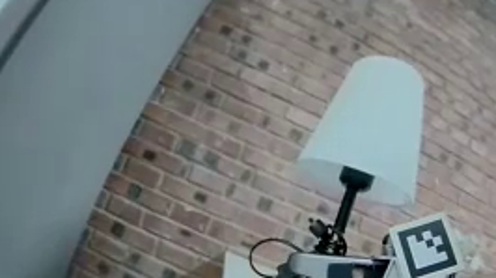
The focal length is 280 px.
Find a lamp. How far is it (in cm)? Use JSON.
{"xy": [364, 146], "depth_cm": 29.7}
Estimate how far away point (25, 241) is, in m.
0.40
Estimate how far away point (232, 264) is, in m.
0.74
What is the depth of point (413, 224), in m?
0.28
